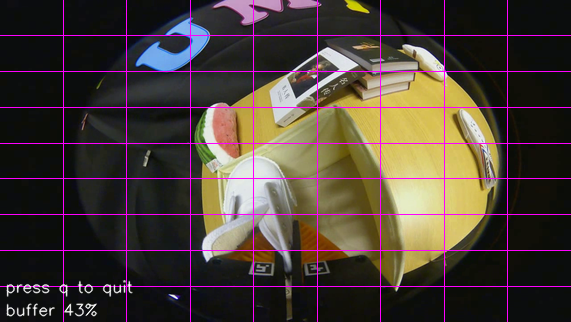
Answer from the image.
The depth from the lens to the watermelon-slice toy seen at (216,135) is three hundred eighty-one millimetres.
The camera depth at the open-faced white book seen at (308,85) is three hundred three millimetres.
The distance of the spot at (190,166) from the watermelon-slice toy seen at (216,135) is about six hundred twenty-eight millimetres.
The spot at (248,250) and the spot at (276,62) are seven hundred thirty-four millimetres apart.
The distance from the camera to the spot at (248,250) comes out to eighty-five millimetres.
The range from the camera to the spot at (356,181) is two hundred seventy millimetres.
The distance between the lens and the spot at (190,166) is eight hundred nine millimetres.
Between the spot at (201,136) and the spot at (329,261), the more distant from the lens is the spot at (201,136).
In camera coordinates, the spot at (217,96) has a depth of five hundred seventy-nine millimetres.
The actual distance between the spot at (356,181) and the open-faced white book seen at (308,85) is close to two hundred seventy-six millimetres.
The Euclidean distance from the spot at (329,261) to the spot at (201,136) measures four hundred forty-eight millimetres.
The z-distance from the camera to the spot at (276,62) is four hundred ninety-five millimetres.
